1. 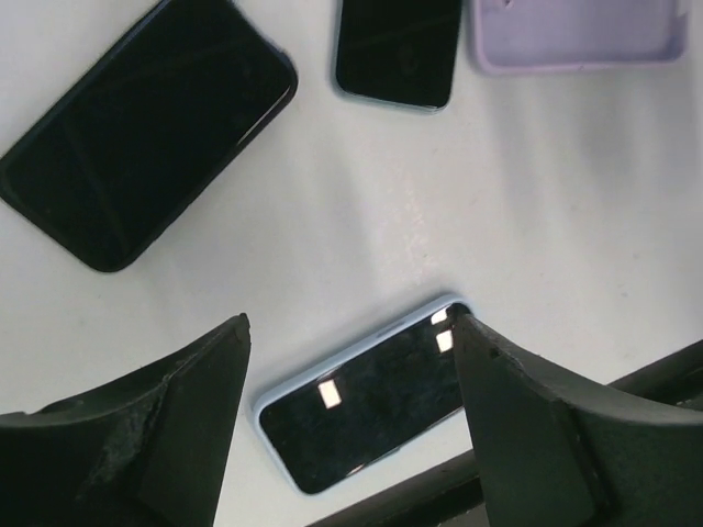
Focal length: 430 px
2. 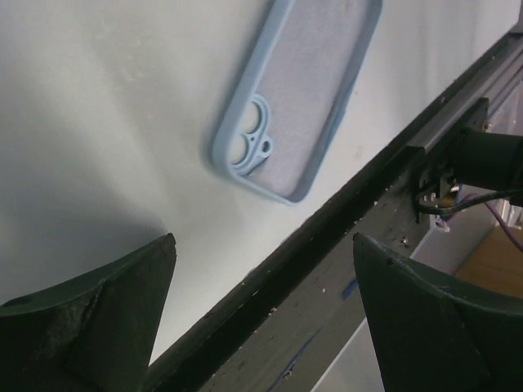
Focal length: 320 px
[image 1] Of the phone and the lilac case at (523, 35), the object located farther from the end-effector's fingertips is the lilac case.
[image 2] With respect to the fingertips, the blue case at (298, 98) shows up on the right side of the frame.
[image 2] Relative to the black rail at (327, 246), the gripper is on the left.
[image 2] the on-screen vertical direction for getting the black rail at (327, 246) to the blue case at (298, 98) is up
